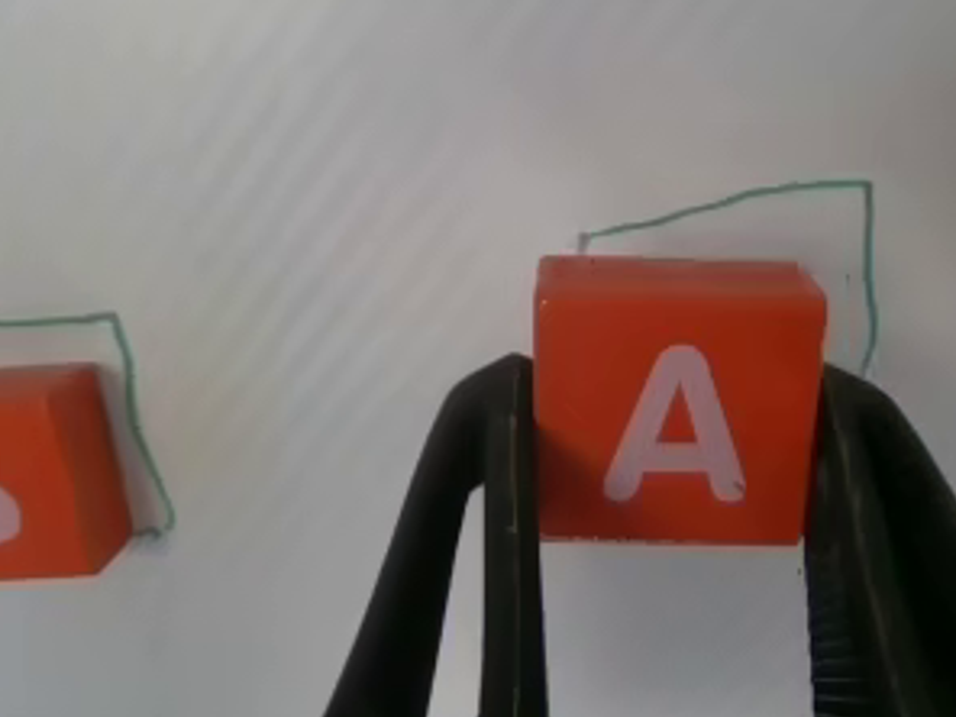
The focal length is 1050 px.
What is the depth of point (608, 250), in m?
0.151
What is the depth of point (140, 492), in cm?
16.6
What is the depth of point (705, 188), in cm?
14.7
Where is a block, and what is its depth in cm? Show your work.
Position in the image: (673, 340)
Opposite edges: (539, 395), (816, 405)
Apparent size = √((816 - 539)² + (405 - 395)²) = 277 px
Physical size ≈ 3.0 cm
Distance = focal length · physical size / apparent size = 1050 · 3.0 / 277 = 11.4 cm
